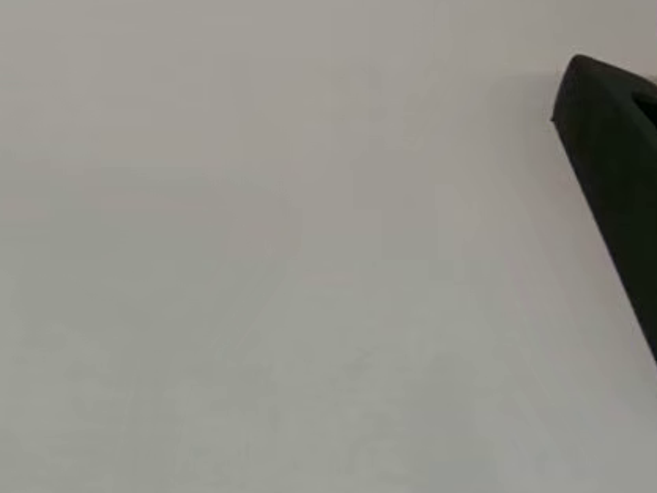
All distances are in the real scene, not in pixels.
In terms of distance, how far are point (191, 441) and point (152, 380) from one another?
2.6cm

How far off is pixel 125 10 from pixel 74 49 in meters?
0.035

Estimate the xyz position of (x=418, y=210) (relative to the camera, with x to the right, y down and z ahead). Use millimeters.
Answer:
(32, -15, 409)

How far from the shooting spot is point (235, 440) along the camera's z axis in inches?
12.95

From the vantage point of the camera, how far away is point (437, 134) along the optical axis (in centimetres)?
44.5

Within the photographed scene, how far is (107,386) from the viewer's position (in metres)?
0.330

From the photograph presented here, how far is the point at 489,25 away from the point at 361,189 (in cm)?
14.5

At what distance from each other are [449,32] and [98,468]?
0.286 meters

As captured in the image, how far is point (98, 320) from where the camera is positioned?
34.7 centimetres

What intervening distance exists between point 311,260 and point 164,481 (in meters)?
0.103

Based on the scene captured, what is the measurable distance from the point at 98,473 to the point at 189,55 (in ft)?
0.683

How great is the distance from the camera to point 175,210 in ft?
1.254

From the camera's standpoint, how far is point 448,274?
1.278 ft

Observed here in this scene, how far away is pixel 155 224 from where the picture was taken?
1.236ft

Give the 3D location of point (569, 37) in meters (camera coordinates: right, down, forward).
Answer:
(0.112, -0.102, 0.514)

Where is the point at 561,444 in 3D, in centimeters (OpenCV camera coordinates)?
(7.1, 6.2, 35.6)

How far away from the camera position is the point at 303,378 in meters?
0.351

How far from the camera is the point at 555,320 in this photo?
0.395 metres
